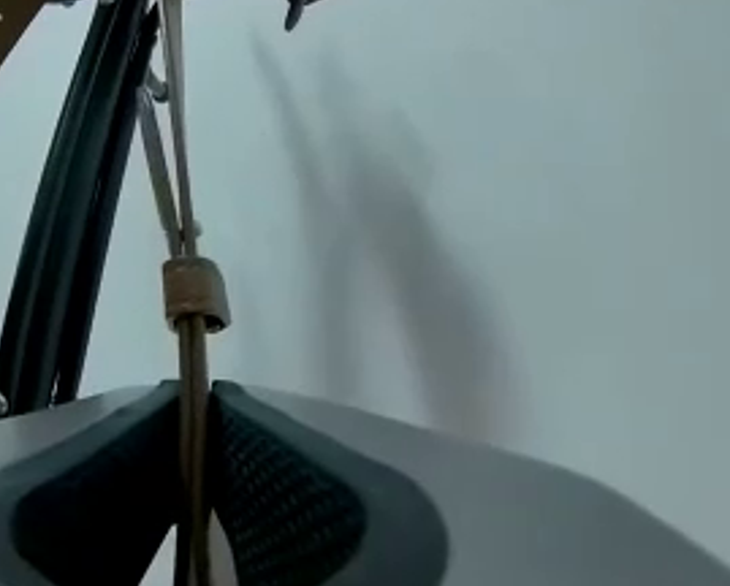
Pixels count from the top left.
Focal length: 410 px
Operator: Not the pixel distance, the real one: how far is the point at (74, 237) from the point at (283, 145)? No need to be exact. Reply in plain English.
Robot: It's about 33 centimetres.
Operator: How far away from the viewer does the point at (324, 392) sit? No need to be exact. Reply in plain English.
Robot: The camera is 42 centimetres from the point at (324, 392).
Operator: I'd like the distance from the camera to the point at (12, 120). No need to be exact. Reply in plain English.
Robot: I'd estimate 56 centimetres.
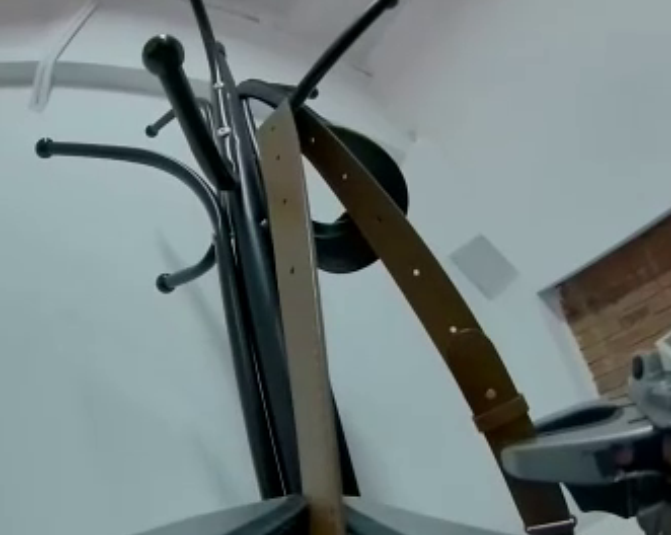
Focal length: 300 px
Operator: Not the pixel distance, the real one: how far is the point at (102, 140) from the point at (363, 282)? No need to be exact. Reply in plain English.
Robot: It's about 64 centimetres.
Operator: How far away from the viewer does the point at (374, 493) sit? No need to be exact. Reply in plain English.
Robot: The camera is 42 centimetres from the point at (374, 493).
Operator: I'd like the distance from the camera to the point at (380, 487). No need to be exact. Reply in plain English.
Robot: I'd estimate 43 centimetres.
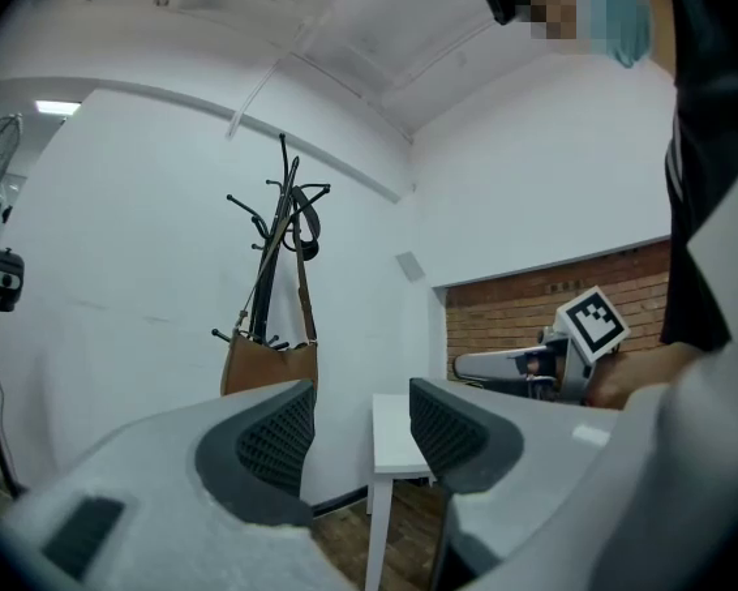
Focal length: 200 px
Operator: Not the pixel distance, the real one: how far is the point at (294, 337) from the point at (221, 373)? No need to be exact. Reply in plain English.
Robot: It's about 34 centimetres.
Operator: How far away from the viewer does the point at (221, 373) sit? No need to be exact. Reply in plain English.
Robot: The camera is 62 centimetres from the point at (221, 373).
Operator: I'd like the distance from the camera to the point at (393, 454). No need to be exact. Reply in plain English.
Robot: I'd estimate 66 centimetres.
